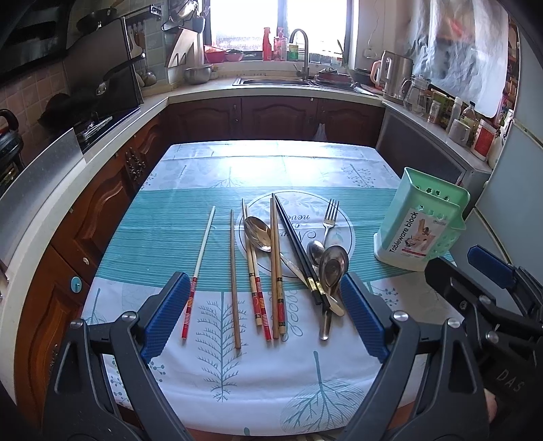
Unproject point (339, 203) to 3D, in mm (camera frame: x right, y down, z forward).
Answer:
(147, -22, 404)

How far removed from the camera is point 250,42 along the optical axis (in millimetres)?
1130

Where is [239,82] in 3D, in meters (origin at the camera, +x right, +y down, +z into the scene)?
(-0.140, -0.699, 0.952)

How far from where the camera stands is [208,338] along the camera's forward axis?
8.51 inches

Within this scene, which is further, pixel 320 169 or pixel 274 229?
pixel 320 169

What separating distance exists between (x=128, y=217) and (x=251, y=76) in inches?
49.11

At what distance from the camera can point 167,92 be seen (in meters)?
0.886

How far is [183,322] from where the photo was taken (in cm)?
22.8

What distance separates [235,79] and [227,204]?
3.427 feet

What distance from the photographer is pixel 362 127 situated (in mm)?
960

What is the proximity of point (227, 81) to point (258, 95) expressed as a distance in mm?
325

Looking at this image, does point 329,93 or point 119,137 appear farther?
point 329,93

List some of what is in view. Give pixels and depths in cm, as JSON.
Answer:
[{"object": "holder", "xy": [420, 220], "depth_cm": 22.6}, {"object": "counter", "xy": [237, 373], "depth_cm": 18.6}]

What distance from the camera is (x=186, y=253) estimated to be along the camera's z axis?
1.010 ft

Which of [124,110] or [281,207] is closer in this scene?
[281,207]

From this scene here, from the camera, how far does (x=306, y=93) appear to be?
845 millimetres

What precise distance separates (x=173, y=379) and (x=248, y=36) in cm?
174.1

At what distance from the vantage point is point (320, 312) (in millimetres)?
244
